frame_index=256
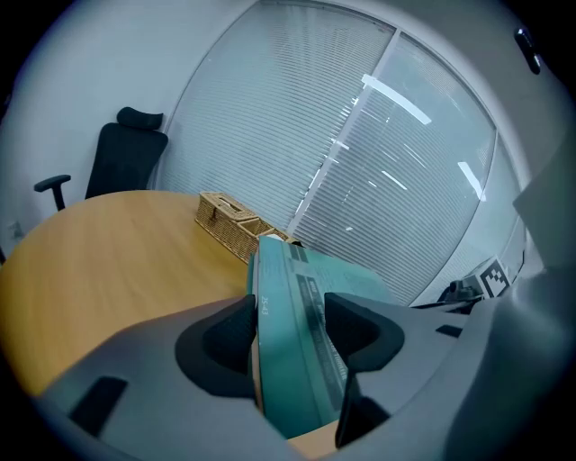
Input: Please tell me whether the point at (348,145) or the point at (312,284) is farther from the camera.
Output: It would be the point at (348,145).
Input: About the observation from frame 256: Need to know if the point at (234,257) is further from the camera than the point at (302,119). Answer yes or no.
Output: No.
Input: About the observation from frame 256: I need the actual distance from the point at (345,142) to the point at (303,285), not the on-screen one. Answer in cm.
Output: The distance is about 68.0 cm.
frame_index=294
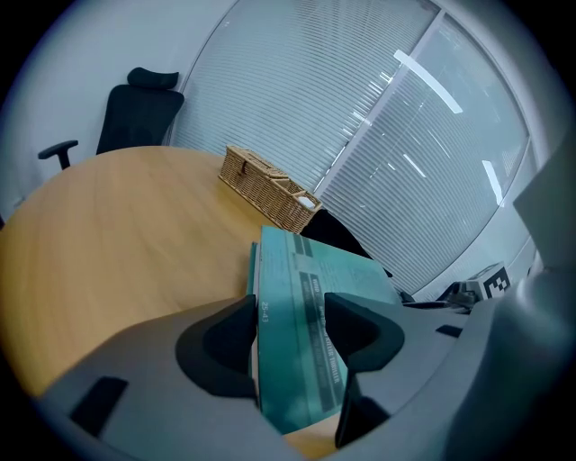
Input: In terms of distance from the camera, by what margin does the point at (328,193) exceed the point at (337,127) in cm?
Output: My estimate is 15.6 cm.
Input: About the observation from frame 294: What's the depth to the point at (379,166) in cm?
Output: 52.1 cm from the camera.
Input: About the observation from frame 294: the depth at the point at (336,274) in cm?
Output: I'd estimate 12.7 cm.
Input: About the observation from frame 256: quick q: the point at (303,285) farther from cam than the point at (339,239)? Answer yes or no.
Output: No.
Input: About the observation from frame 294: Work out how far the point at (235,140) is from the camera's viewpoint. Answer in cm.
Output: It's roughly 59.0 cm from the lens.
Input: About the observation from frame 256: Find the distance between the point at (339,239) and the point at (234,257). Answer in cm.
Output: 53.7 cm
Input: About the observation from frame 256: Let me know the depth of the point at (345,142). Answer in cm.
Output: The point at (345,142) sits about 54.5 cm away.
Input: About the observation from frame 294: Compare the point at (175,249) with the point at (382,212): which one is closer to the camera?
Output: That would be the point at (175,249).
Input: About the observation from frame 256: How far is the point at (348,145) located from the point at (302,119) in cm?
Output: About 24.7 cm.
